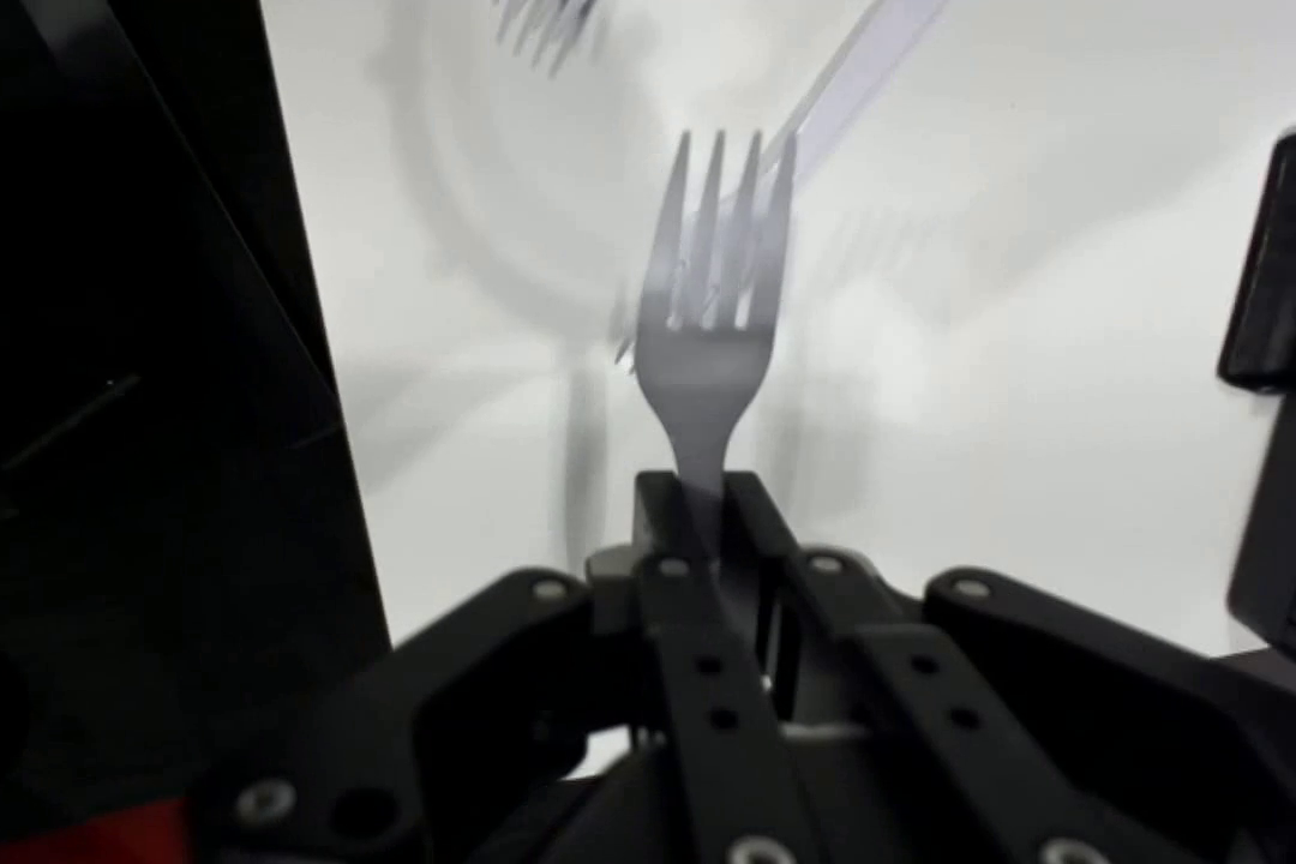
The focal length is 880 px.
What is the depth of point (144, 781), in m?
1.197
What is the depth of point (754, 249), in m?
0.156
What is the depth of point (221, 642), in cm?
111.0
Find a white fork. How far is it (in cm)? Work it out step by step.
Position in the image: (705, 367)
Edges: (636, 324), (773, 347)
Span in pixels = √((773 - 636)² + (347 - 324)²) = 139 px
Physical span ≈ 2.5 cm
Depth = focal length × physical span / span in pixels = 880 × 2.5 / 139 = 15.8 cm
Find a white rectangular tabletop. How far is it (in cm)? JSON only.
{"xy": [1020, 480], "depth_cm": 27.7}
